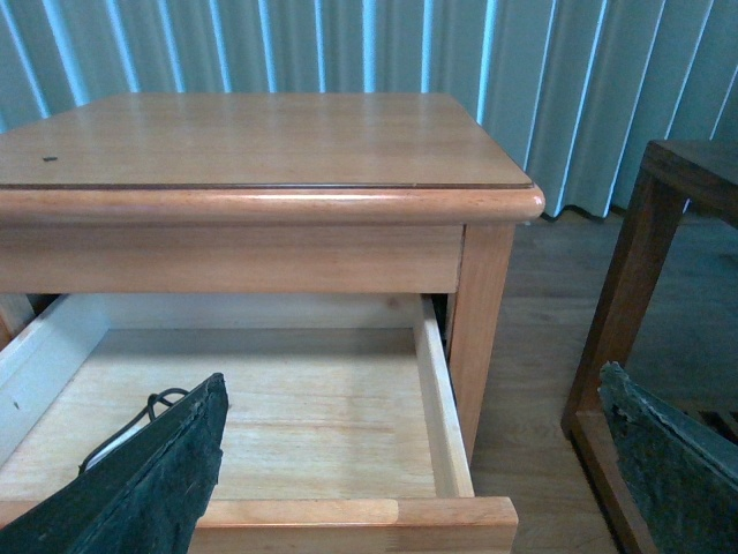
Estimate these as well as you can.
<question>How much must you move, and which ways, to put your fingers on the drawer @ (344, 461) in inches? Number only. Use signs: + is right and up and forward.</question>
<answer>(-1.1, -9.3, 6.6)</answer>
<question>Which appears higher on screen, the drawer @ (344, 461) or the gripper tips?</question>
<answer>the gripper tips</answer>
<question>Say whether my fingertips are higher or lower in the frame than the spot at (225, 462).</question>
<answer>higher</answer>
